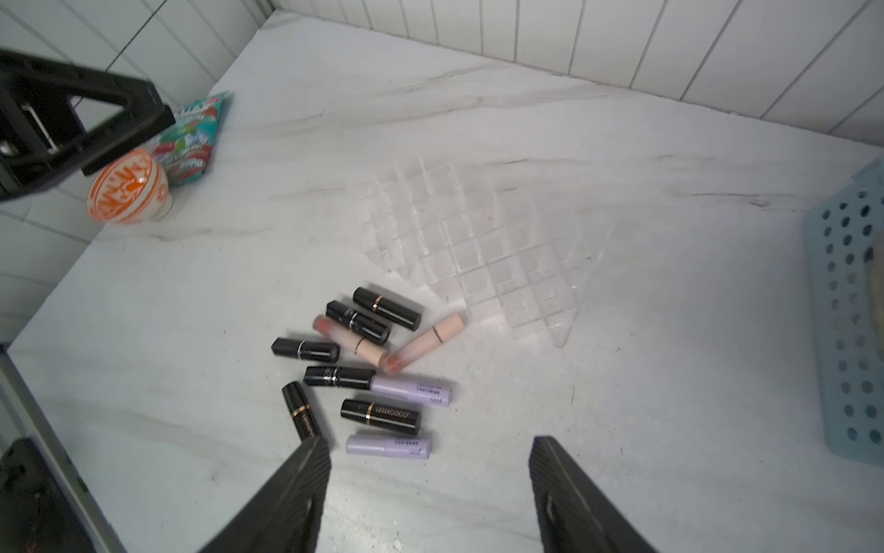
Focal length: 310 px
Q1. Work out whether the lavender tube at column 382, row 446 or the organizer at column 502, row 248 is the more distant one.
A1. The organizer is the farther one.

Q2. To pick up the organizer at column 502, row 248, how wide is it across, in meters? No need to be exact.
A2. It measures about 0.15 meters.

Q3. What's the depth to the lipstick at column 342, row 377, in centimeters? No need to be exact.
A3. The lipstick at column 342, row 377 sits about 32 centimeters away.

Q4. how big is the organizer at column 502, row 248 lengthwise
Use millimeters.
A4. 297 millimeters or so.

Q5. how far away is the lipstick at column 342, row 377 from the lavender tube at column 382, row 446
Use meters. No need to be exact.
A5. 0.08 meters

